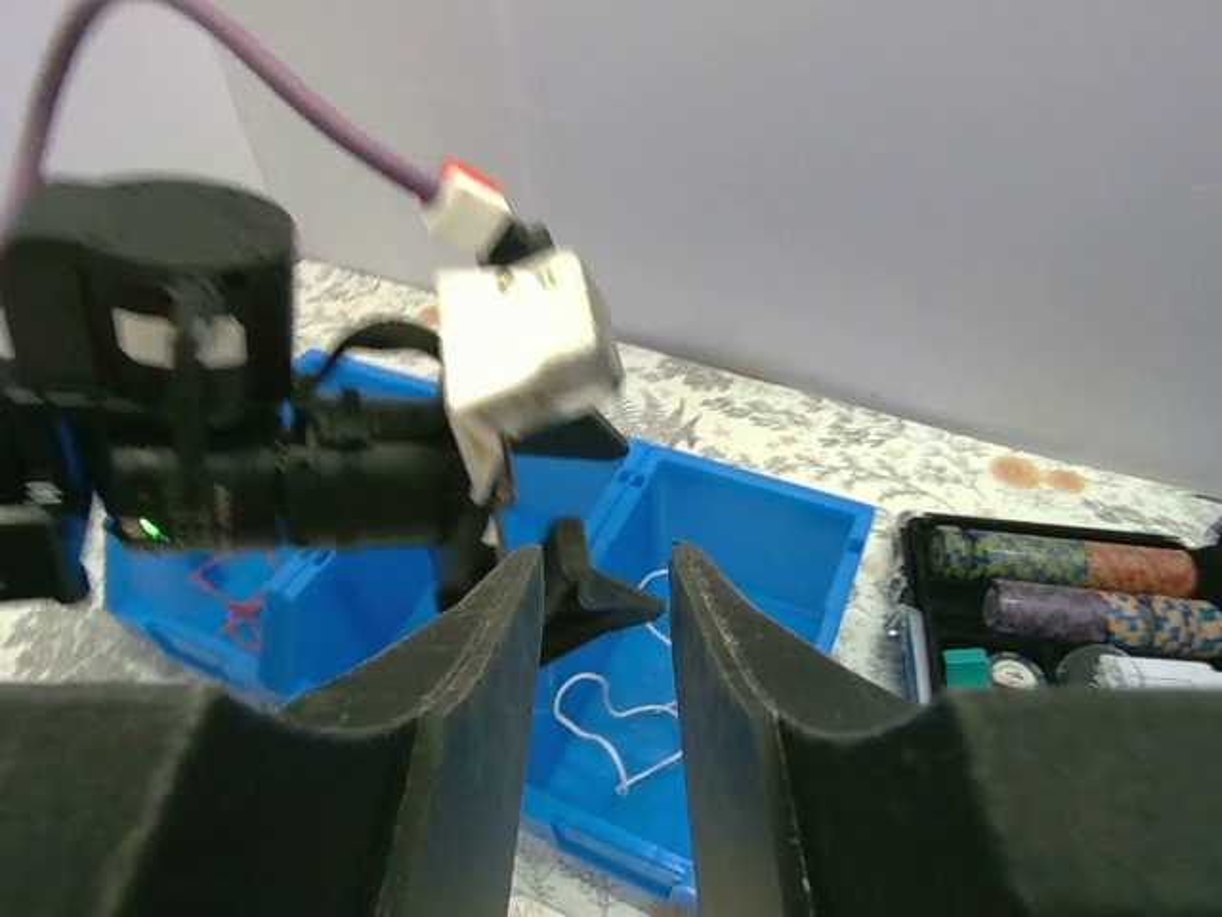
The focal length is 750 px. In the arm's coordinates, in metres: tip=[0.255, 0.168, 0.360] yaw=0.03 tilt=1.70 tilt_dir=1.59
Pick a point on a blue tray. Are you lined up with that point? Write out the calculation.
Blue tray: at (783, 539)
Spot straight below the gripper: below the picture
Error right in the picture ≈ 0.103 m
Error up in the picture ≈ 0.244 m
Picture right, in the arm's axes = (cos(yaw), sin(yaw)) = (cos(0.03), sin(0.03)) = (1.000, 0.030)
Picture up, in the arm's axes = (-sin(yaw), cos(yaw)) = (-0.030, 1.000)
Move = error right * picture right + error up * picture up = 0.103 * (1.000, 0.030) + 0.244 * (-0.030, 1.000) = (0.096, 0.247) m
Goal = tip + move = (0.255, 0.168) + (0.096, 0.247) = (0.351, 0.415) m
Length of the move = sqrt(0.096^2 + 0.247^2) = 0.265 m
Lined up (within 0.02 m)? 0.265 >= 0.02, so no
